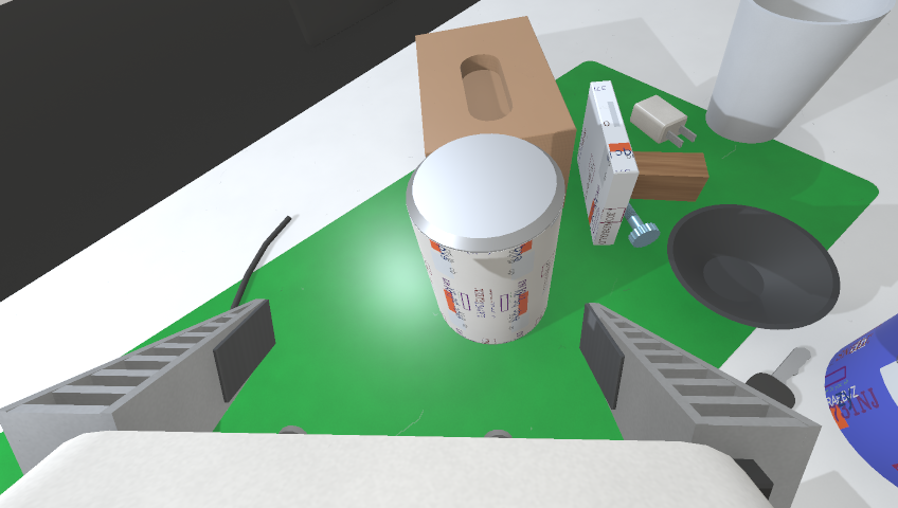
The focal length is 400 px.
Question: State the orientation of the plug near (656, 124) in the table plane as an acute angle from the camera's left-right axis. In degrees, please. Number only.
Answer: 65

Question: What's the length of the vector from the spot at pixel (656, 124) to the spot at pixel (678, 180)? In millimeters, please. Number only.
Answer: 69

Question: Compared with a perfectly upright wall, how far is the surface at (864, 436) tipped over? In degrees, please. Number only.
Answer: 2

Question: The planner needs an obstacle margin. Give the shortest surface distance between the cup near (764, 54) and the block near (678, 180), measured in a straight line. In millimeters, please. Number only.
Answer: 54

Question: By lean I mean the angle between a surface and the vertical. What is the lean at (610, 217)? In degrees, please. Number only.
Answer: 0

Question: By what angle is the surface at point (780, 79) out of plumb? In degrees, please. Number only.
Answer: 7

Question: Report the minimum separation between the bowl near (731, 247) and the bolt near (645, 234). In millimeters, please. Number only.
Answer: 10

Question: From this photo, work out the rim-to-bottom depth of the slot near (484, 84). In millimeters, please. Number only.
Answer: 13

